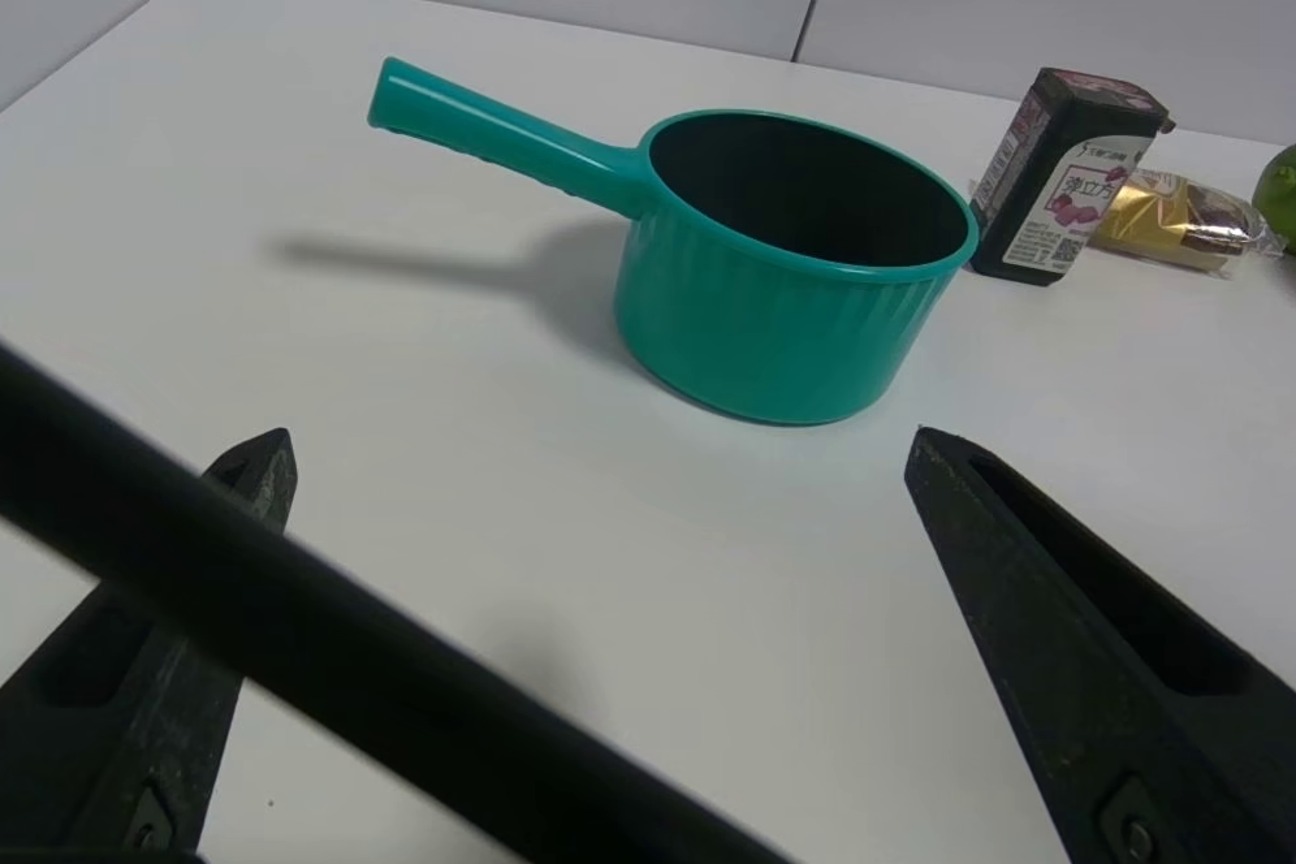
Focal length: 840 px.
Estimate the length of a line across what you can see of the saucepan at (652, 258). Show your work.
Physical size ≈ 9.0 cm
Edge pixels: (629, 352), (689, 112)
Size in the image = √((689 - 629)² + (352 - 112)²) = 247 px
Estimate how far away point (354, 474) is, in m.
0.240
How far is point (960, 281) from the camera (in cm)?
37.4
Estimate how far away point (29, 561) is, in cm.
20.5
